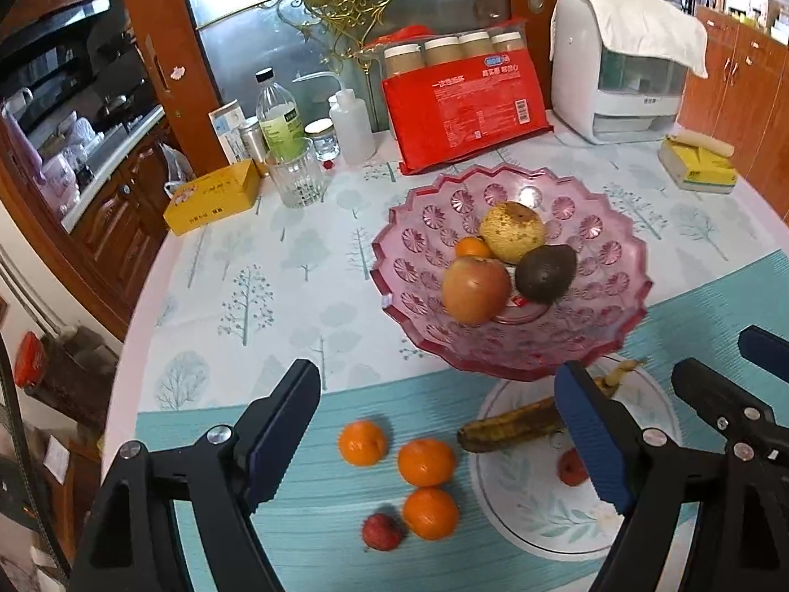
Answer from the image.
> Cutting the photo along a vertical line between the avocado and the red fruit seen at (382, 531), which half, right or left, would the avocado end up in?
right
> With a dark bar growing down from the image's top, would the apple stay uncovered longer than the red fruit seen at (382, 531)?
no
> Suppose someone insists the red fruit seen at (382, 531) is not closer to the camera than the pear. Are they wrong or right?
wrong
> Going sideways from the right border of the picture to the avocado, would the path cross the red fruit seen at (382, 531)'s horizontal position?
no
> Where would you grab the yellow box seen at (213, 196), its right or left side, to pull it in toward the middle of the image?
right
